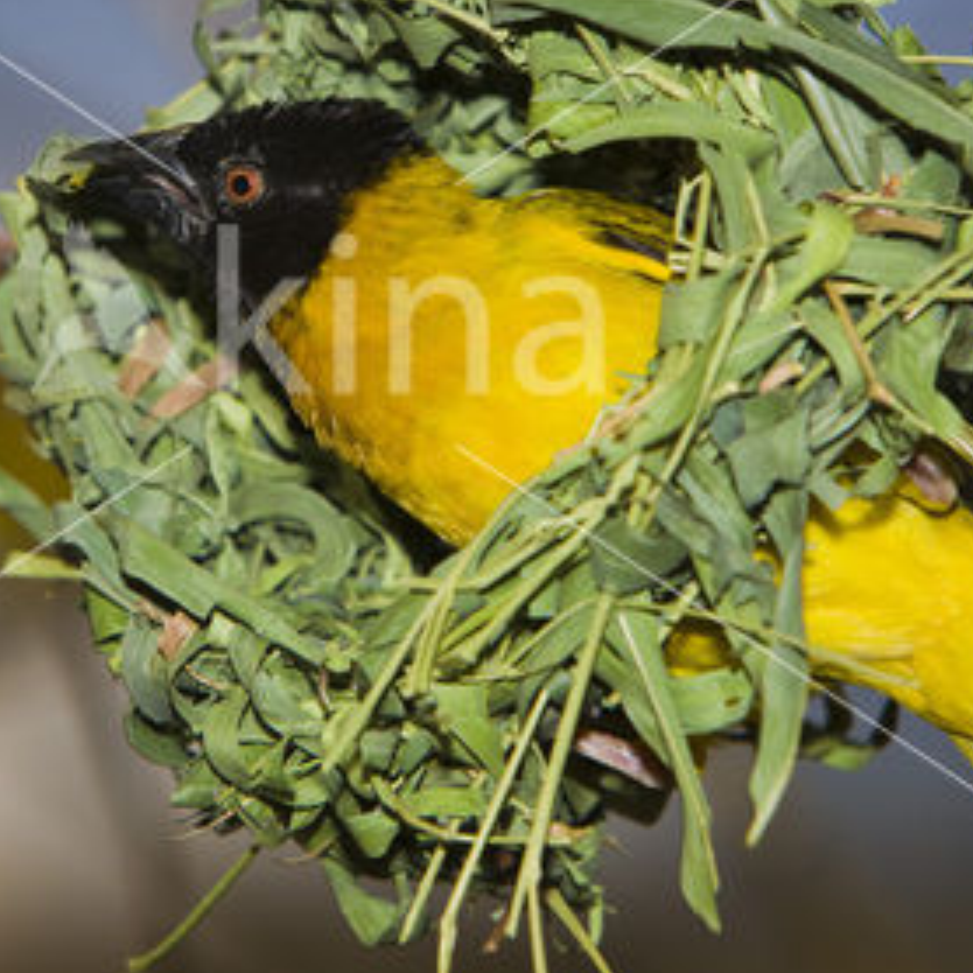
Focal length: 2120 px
- Calculate the distance from the green leaf at (670,754) to the weaver bird at (565,344). Use cm. Number only.
= 4.9
- Identify the one closer to the camera: pixel (530,554) or pixel (152,715).
= pixel (530,554)
- Of the green leaf at (670,754) and pixel (425,246), which is a longer way from the camera?
= pixel (425,246)
- What distance separates pixel (425,246) from pixel (523,439) in cm? Number only.
= 3.3
- What's the distance from my viewpoint to the weaver bird at (565,344) in cm? Number only.
= 23.4
- If you stretched a string from pixel (530,554) straight to pixel (152,715), how long would it be in cm? Number only.
= 5.5
- Pixel (523,439) is how far from the camera in cm? Number only.
= 23.4
